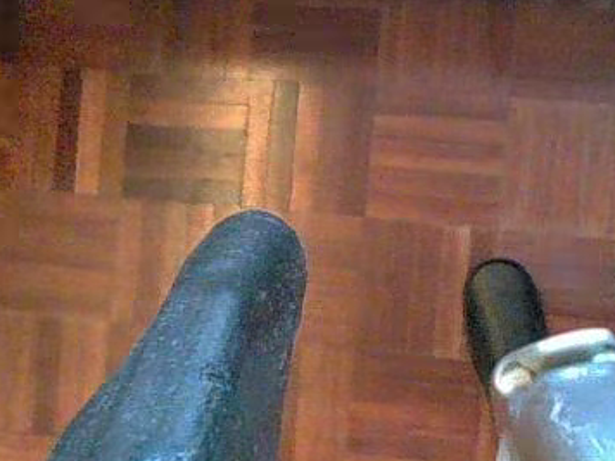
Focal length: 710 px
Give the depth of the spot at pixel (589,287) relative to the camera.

Roughly 64.4 cm.

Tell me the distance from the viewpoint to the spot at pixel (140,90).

That's 76.4 cm.

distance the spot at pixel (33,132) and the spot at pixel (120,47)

My estimate is 13.0 cm.

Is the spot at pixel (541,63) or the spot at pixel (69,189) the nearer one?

The spot at pixel (541,63) is closer.

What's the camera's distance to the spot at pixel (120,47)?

That's 77.0 cm.

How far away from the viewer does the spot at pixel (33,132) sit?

It's roughly 79.3 cm from the lens.

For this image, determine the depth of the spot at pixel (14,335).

Somewhere near 79.3 cm.

